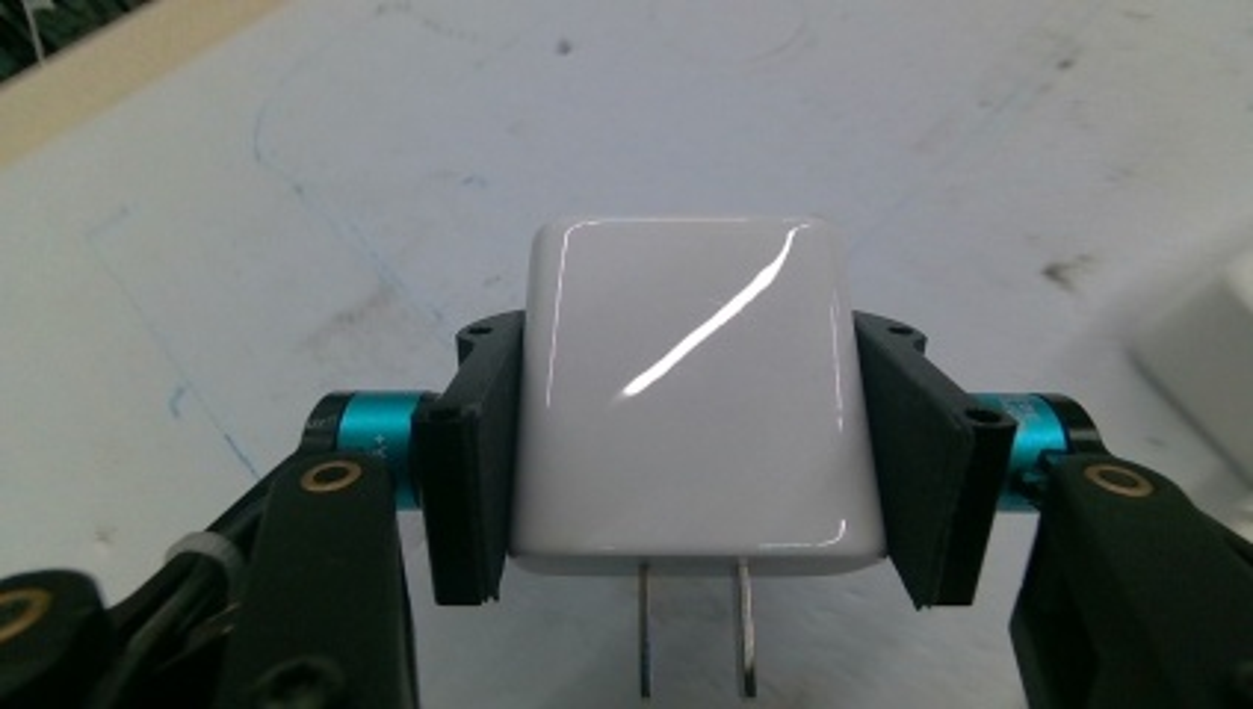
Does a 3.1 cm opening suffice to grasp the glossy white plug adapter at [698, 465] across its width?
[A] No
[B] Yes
A
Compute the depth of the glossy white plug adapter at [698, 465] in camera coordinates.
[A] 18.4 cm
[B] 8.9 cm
B
